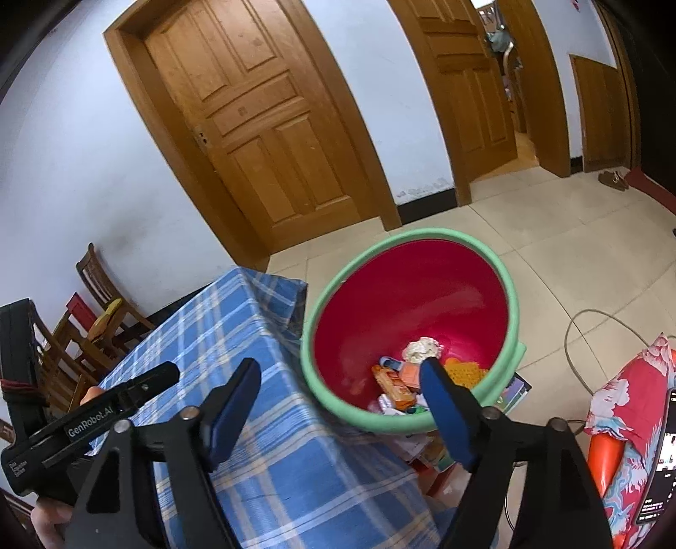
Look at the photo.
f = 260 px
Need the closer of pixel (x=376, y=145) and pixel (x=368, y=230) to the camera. pixel (x=376, y=145)
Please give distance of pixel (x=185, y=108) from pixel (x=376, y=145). ~45.1 inches
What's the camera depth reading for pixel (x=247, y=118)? ~44.4 inches
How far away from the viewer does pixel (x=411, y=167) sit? ~45.8 inches
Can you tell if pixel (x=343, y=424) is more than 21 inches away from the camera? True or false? false
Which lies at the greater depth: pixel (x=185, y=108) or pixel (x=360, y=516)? pixel (x=185, y=108)
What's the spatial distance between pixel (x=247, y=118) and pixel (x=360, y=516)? ~62.5 inches
